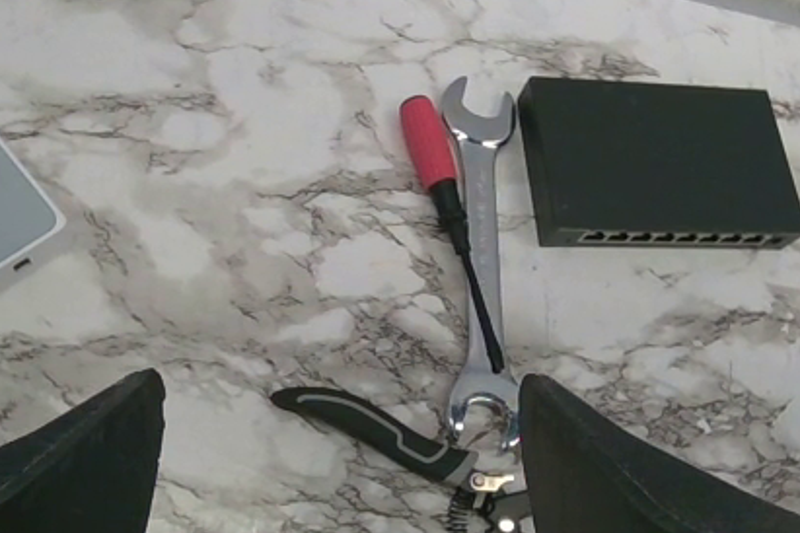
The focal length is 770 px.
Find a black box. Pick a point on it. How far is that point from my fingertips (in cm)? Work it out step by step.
Where the fingertips would meet: pixel (339, 392), depth ≈ 14.9 cm
Black box: pixel (637, 164), depth ≈ 43.7 cm
Ahead = object depth − fingertip depth = 43.7 − 14.9 = 28.8 cm
Right of the fingertips ≈ 15.8 cm
Down from the fingertips ≈ -9.4 cm
Total distance = √(ahead² + right² + down²) = √(28.8² + 15.8² + (-9.4)²) = 34.2 cm
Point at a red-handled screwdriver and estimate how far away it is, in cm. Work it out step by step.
Pixel: (427, 135)
Edge pixels: (413, 97), (503, 368)
Size in the image = √((503 − 413)² + (368 − 97)²) = 286 px
True size ≈ 16.4 cm
Depth = focal length × true size ÷ size in the image = 770 × 16.4 ÷ 286 = 44.2 cm
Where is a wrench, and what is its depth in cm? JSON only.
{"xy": [477, 135], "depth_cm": 44.8}
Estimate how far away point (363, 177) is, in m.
0.430
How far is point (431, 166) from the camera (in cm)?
42.6
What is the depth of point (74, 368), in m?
0.365
